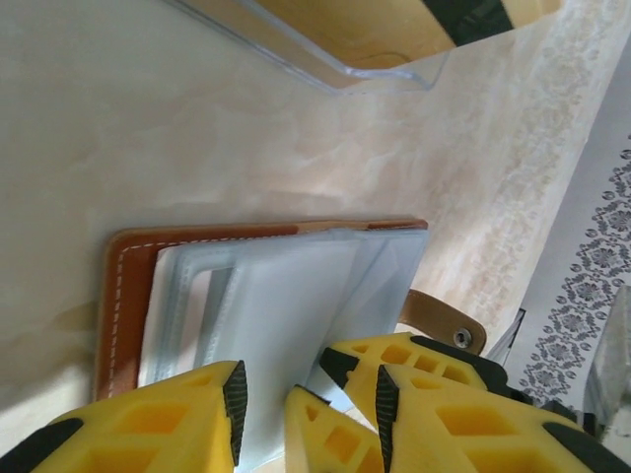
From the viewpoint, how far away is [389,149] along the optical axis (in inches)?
6.16

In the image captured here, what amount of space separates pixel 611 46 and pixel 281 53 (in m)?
0.473

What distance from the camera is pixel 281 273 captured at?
0.390ft

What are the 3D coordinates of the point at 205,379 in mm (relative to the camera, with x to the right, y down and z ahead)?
(-22, 29, 81)

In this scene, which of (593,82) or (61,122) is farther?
(593,82)

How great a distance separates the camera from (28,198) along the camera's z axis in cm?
7.1

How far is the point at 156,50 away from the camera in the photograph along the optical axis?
0.256 feet

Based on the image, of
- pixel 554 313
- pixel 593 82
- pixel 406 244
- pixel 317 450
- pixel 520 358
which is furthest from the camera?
pixel 520 358

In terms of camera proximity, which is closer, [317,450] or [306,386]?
[317,450]

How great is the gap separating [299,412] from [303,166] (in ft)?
0.274

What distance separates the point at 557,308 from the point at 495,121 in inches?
20.74

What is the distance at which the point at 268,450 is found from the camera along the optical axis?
5.99 inches

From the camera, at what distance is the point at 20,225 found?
7.2 cm

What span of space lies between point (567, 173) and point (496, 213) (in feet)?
0.825

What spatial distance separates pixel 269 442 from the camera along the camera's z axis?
15.0cm

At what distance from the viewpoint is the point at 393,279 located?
0.593 ft

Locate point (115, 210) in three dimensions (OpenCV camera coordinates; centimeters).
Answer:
(-4.2, -0.6, 8.4)

